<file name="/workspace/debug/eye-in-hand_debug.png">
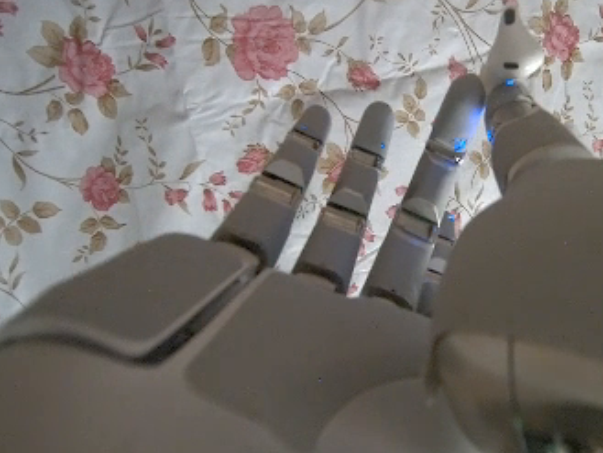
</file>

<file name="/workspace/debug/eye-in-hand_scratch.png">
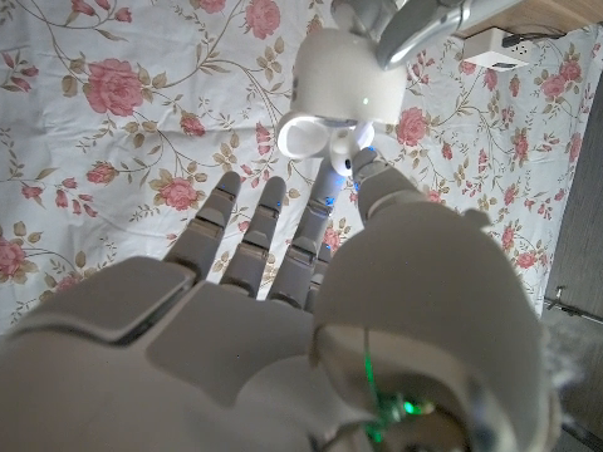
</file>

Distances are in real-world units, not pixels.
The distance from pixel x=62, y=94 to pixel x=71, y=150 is 8 cm.
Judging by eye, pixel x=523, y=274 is 86 cm from the camera.
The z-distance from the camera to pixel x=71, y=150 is 46 cm.
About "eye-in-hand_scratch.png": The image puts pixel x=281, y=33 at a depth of 52 cm.
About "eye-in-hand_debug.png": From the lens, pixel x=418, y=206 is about 14 cm away.
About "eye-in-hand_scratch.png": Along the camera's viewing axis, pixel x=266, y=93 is 54 cm out.
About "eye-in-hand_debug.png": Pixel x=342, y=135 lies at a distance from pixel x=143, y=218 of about 26 cm.
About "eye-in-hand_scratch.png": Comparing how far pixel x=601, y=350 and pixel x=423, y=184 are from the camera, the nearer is pixel x=423, y=184.
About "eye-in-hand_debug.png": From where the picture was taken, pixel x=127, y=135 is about 55 cm away.
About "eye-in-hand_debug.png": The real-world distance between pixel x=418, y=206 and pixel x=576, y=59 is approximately 52 cm.
